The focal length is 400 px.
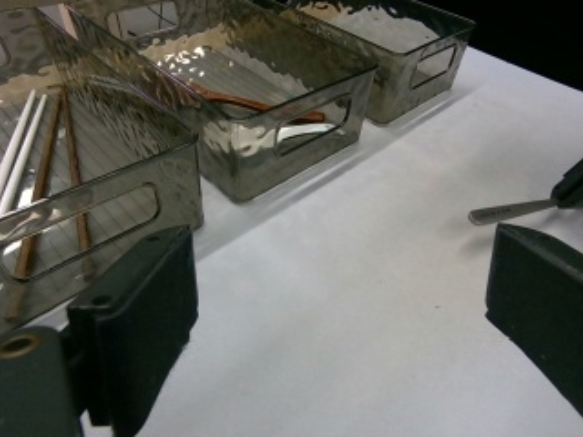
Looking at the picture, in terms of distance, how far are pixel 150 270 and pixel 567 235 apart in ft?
1.134

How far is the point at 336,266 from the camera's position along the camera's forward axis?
0.273 meters

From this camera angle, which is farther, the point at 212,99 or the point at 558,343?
the point at 212,99

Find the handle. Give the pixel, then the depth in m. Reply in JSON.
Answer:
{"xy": [511, 213], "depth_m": 0.296}

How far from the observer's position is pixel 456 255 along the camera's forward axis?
288 mm

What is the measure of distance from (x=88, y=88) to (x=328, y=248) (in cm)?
25.3

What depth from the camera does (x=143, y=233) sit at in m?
0.249

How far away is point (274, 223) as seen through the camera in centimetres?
29.9

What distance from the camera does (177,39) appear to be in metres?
0.469

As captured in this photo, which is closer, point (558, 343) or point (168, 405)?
point (558, 343)

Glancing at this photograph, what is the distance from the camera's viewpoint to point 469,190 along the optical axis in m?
0.342

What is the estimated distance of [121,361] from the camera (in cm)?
6.5

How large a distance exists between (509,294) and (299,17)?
39.6 cm

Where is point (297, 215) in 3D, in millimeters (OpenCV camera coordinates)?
(5, -2, 306)

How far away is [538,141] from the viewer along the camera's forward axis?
1.341 ft

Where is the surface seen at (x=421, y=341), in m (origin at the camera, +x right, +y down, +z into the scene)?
(0.080, 0.075, 0.238)

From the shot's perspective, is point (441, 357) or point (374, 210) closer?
point (441, 357)

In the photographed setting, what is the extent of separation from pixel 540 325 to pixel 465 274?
21.3 cm
